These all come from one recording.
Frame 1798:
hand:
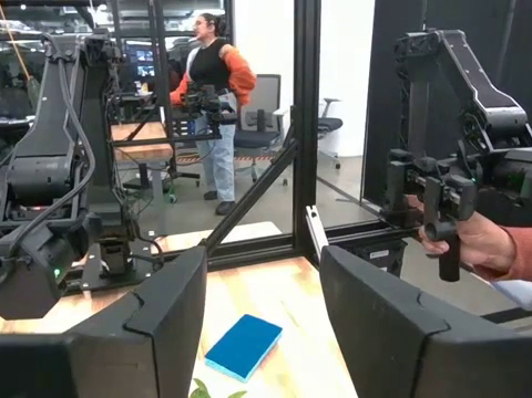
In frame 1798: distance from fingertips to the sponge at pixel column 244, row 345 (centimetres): 40.4
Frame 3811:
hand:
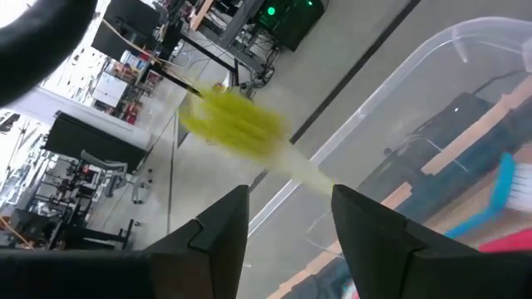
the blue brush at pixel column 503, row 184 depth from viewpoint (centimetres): 20.1
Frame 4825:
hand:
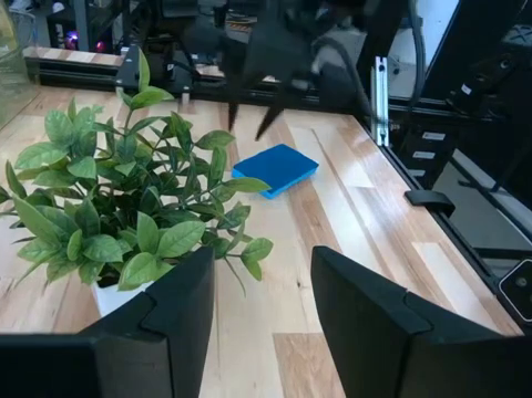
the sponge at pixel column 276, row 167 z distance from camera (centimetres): 45.3
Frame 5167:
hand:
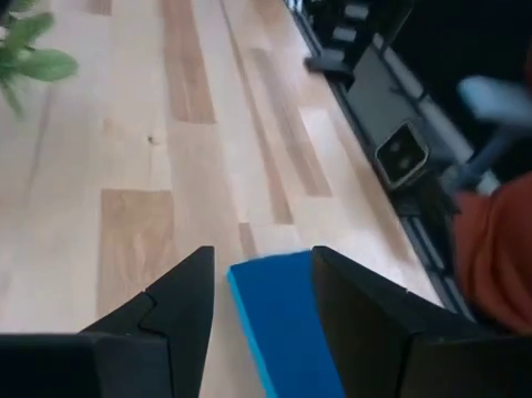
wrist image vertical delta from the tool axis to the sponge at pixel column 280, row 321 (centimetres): down: 7.4
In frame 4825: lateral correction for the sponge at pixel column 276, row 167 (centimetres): right: 4.3
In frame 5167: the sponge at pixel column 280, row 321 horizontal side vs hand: right
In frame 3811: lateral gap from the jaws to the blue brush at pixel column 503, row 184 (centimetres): right: 16.7
